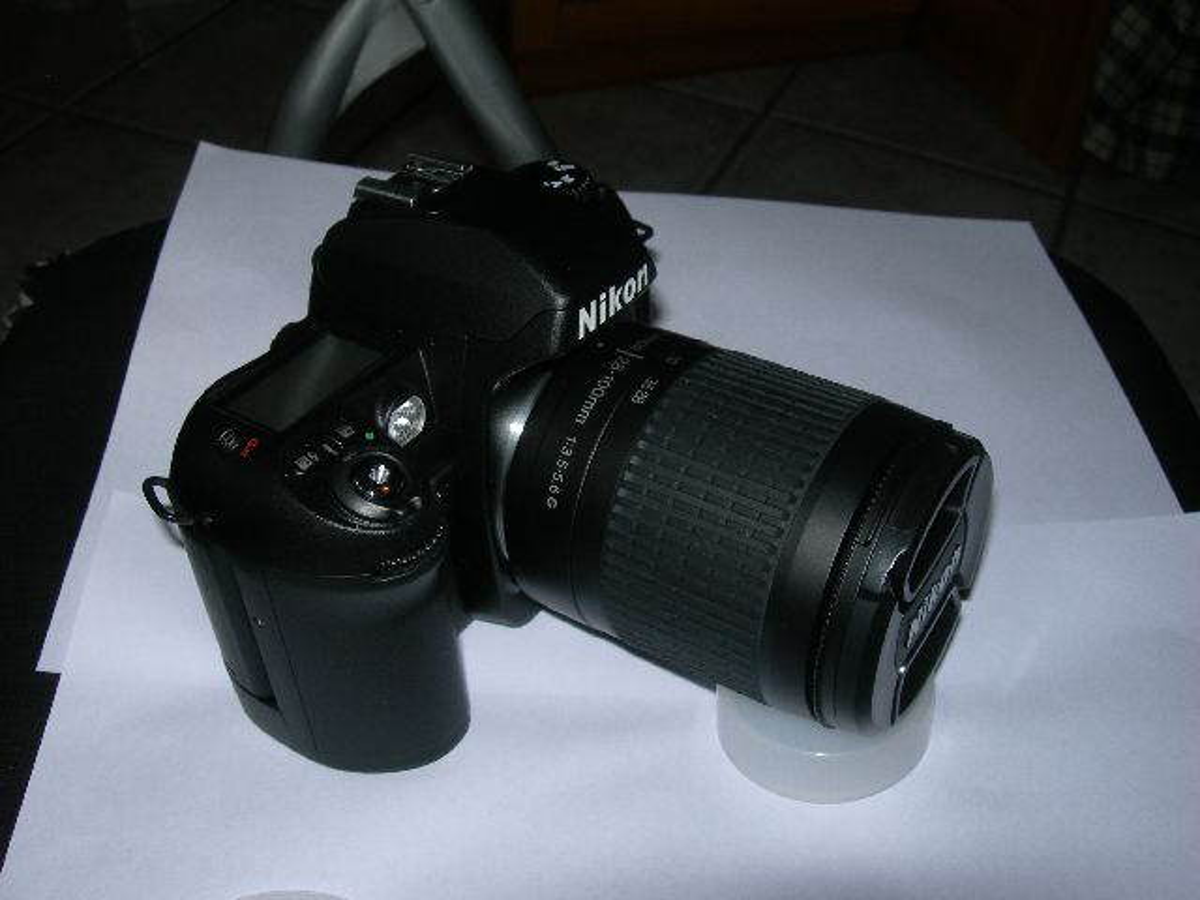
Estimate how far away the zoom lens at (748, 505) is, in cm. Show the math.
Edge pixels: (514, 447), (966, 597)
Actual size ≈ 10.2 cm
Size in the image = √((966 - 514)² + (597 - 447)²) = 476 px
Focal length ≈ 1320 px
Depth = focal length × actual size / size in the image = 1320 × 10.2 / 476 = 28.3 cm
